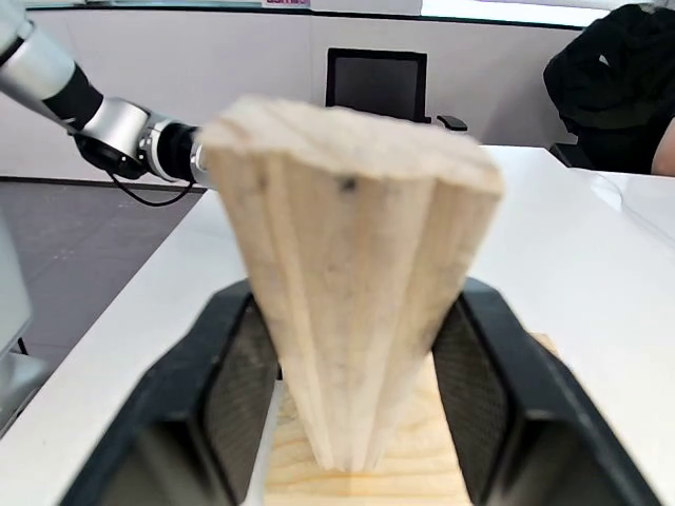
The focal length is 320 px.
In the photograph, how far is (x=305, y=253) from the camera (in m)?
0.061

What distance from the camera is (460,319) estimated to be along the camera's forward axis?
0.067 meters

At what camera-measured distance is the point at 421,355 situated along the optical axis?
8.2 cm

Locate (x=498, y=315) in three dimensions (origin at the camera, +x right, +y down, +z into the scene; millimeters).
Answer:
(31, 9, 64)

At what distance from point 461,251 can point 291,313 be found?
0.038 meters

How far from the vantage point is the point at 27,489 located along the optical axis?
0.205m

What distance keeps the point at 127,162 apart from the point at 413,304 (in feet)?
1.299

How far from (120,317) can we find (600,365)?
1.536ft

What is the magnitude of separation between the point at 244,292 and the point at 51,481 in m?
0.262

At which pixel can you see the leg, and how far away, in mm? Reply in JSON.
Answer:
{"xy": [348, 285], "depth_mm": 64}

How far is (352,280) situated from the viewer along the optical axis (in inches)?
2.48

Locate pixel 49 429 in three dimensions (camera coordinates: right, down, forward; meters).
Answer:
(-0.219, 0.120, 0.236)

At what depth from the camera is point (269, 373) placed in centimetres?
7.7

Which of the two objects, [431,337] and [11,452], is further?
[11,452]

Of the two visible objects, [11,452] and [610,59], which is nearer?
[11,452]

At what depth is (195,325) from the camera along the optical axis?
6.4cm

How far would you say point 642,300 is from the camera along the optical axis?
0.371m

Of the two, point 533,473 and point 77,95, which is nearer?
point 533,473
